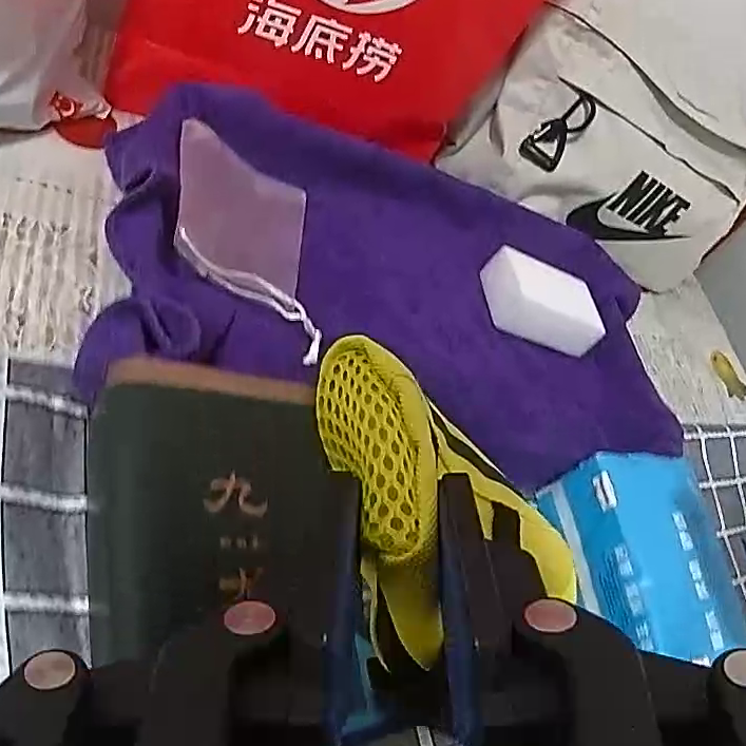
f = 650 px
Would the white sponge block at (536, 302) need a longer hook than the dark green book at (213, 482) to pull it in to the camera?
yes
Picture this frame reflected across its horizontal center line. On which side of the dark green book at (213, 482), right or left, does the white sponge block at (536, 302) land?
right
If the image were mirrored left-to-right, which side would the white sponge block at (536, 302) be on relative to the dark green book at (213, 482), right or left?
left
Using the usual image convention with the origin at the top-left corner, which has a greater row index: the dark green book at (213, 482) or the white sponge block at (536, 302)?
the dark green book
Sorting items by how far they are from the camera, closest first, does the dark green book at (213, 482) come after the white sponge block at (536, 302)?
no
